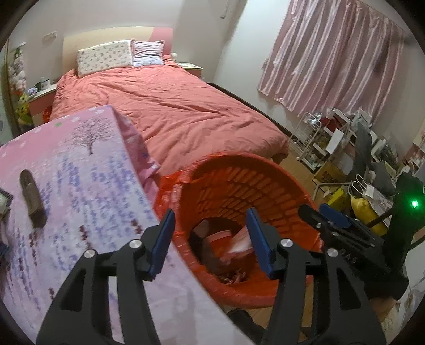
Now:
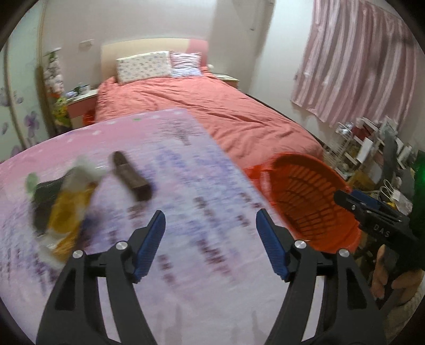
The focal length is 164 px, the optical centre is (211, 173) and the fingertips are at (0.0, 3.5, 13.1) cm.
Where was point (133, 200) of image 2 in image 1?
[32, 226]
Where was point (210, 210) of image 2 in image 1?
[91, 243]
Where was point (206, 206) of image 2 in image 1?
[88, 238]
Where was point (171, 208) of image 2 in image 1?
[57, 238]
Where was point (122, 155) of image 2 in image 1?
[29, 173]
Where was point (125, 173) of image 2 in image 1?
[29, 194]
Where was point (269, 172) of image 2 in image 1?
[184, 185]
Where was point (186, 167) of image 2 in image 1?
[80, 185]
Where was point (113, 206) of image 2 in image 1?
[20, 232]
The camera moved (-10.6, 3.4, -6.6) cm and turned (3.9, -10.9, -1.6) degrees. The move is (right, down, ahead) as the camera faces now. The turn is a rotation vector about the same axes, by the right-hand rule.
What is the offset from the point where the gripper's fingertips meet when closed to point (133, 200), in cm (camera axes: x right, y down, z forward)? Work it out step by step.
Same point in image 1: (32, 226)
Lens distortion: too large to triangulate
Depth by eye: about 20.6 cm
Right of the camera: about -10.9 cm
Down from the camera: about 3.8 cm
From the fingertips = (right, down, depth) - fingertips = (-10.9, 3.8, 20.6) - (0.0, 3.5, 13.1) = (-10.9, 0.3, 7.5) cm
Would the fingertips close on that exact spot? no
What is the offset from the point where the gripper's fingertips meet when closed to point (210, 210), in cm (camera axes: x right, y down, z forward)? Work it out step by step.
Same point in image 1: (91, 243)
Lens distortion: too large to triangulate
Depth by eye: about 21.6 cm
Right of the camera = (x - centre x) * depth / focal length = (210 - 211) * 21.6 / 164 = -0.1 cm
Down from the camera = (y - centre y) * depth / focal length = (210 - 173) * 21.6 / 164 = 4.9 cm
From the fingertips = (right, down, depth) - fingertips = (-0.1, 4.9, 21.6) - (0.0, 3.5, 13.1) = (-0.1, 1.4, 8.5) cm
Would the fingertips close on that exact spot? no
